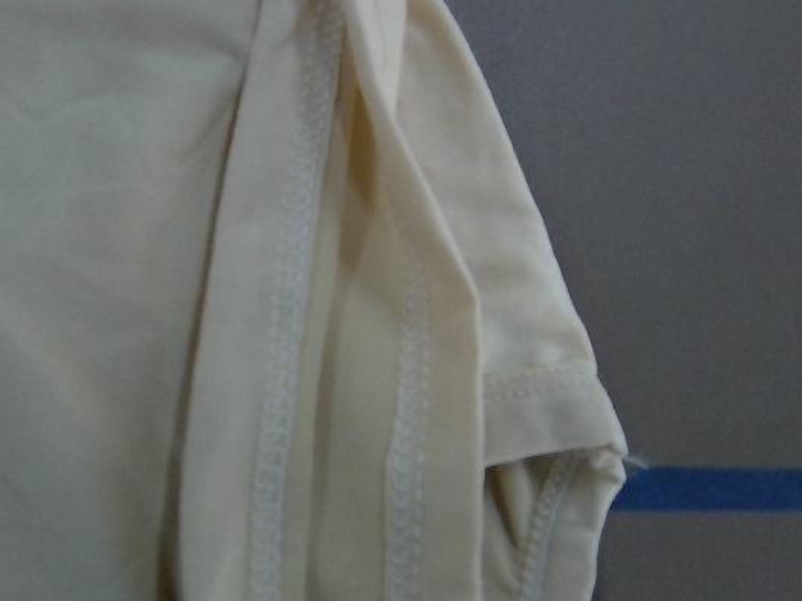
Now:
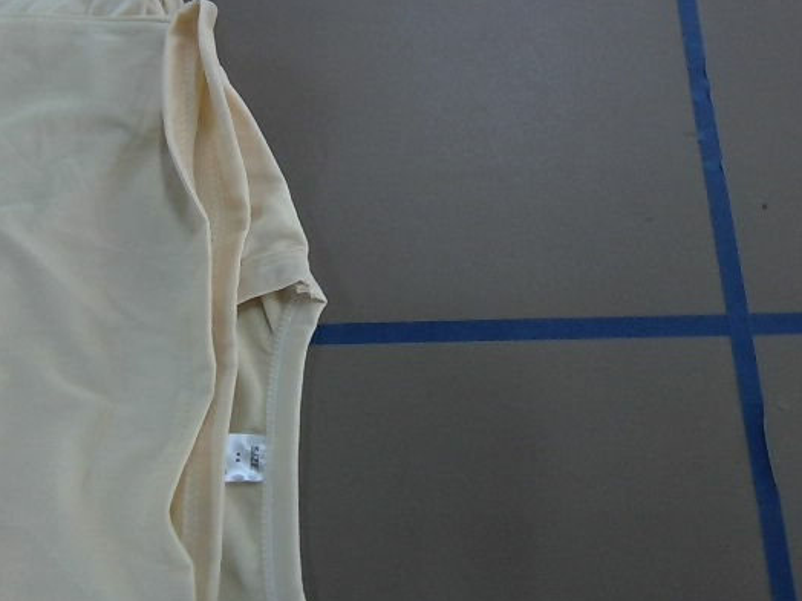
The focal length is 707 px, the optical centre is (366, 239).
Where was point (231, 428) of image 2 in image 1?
out of view
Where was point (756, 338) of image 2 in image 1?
out of view
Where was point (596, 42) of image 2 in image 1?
out of view
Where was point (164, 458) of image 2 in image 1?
out of view
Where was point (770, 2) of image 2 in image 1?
out of view
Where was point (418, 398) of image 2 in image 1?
out of view
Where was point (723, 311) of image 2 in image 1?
out of view
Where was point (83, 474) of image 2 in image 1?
out of view
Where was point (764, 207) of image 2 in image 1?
out of view
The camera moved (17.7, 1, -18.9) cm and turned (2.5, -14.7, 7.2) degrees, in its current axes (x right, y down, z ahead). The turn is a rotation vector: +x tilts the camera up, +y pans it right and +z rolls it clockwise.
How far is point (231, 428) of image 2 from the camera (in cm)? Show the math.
Match in image 1: out of view, so can't triangulate
Depth by eye ≈ 31.7 cm
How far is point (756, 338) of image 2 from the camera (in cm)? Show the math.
Match in image 1: out of view, so can't triangulate
Depth by eye ≈ 31.9 cm
